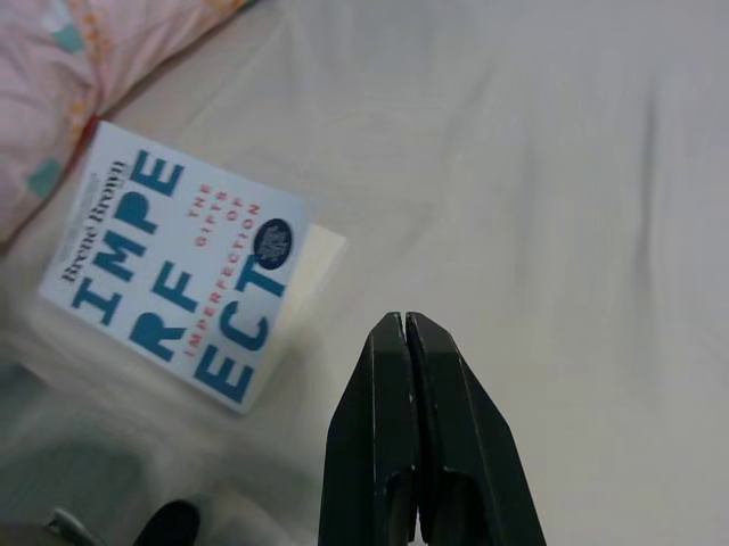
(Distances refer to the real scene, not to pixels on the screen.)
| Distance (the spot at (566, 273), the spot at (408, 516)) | 32.7 cm |
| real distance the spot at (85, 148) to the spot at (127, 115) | 5.3 cm |
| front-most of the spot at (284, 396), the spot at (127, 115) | the spot at (284, 396) |
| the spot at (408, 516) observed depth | 7.0 cm |
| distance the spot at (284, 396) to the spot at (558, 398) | 18.6 cm |
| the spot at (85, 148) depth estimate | 42.8 cm |
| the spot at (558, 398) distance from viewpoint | 31.0 cm |
